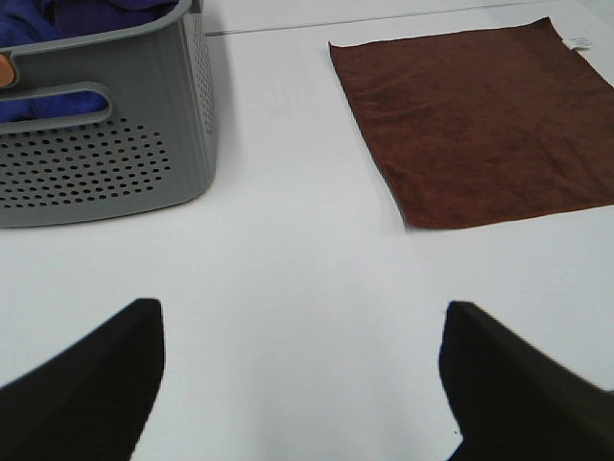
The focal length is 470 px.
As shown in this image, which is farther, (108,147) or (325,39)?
(325,39)

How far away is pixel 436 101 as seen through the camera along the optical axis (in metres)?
0.584

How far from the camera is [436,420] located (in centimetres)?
34.4

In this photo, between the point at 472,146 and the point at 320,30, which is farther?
the point at 320,30

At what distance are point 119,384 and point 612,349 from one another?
0.407 m

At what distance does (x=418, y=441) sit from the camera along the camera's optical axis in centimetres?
33.5

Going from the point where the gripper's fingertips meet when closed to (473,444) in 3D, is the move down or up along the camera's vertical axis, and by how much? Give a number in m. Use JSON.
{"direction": "down", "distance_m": 0.019}

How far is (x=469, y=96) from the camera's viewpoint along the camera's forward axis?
1.941ft

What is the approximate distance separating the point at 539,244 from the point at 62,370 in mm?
446

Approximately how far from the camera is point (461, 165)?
51.2cm

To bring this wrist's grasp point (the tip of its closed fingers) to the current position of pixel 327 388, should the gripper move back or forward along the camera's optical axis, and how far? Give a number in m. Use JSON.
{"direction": "forward", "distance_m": 0.238}

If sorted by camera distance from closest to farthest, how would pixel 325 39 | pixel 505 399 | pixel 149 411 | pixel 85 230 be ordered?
1. pixel 505 399
2. pixel 149 411
3. pixel 85 230
4. pixel 325 39

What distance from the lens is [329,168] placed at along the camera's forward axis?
20.11 inches

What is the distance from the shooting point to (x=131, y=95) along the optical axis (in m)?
0.357

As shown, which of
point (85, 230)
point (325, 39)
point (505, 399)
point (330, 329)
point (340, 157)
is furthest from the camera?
point (325, 39)

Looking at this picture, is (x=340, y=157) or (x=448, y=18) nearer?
(x=340, y=157)

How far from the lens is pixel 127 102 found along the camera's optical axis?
1.184 ft

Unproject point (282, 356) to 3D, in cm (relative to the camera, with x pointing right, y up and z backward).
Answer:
(-1.8, -11.6, -37.4)

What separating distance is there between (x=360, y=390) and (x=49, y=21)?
1.608 ft

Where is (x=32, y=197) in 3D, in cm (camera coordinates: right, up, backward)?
(-23.9, 1.1, -41.8)

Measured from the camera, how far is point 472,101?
0.584 metres

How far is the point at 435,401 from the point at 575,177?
29.6cm

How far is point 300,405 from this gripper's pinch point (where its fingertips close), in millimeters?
256

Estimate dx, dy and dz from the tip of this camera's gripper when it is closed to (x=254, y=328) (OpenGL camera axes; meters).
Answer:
(-0.041, -0.066, -0.269)

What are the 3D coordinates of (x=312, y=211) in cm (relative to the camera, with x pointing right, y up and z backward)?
(0.7, -0.2, -47.1)

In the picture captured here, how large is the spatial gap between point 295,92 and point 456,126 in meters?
0.200

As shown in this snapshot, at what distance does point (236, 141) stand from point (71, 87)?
0.220 meters
